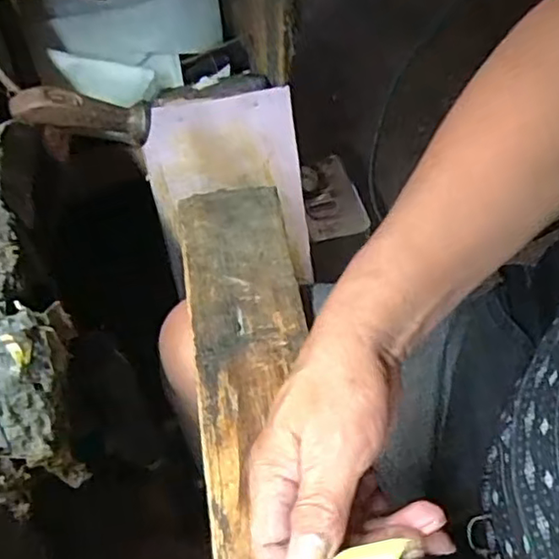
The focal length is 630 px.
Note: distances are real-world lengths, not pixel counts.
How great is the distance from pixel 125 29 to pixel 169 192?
0.573 ft

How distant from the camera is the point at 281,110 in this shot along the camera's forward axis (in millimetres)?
733

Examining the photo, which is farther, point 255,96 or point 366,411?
point 255,96

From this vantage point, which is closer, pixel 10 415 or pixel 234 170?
pixel 10 415

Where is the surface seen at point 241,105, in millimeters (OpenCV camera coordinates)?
(-43, -189, 722)

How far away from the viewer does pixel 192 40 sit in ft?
2.468

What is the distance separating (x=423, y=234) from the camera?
0.336m

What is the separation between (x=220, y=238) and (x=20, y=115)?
7.04 inches

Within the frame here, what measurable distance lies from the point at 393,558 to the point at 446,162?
0.205 meters

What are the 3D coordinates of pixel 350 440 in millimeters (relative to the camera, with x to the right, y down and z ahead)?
(32, 72, 277)

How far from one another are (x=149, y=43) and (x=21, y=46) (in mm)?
159

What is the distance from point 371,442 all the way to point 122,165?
0.581 metres

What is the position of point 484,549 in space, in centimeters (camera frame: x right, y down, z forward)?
(13.0, 17.2, 39.1)

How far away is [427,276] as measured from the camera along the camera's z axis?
330mm

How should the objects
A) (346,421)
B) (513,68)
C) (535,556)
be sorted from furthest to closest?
(513,68), (535,556), (346,421)

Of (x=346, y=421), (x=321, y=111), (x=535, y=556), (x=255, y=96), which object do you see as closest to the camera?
(x=346, y=421)

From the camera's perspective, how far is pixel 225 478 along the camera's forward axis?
0.400m

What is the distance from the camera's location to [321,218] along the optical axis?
3.090 ft

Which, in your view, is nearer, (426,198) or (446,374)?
(426,198)

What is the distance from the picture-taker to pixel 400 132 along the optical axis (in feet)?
4.531

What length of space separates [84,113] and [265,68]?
0.307m

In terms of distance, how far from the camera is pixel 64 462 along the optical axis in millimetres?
344

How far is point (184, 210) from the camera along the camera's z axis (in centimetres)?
55.3
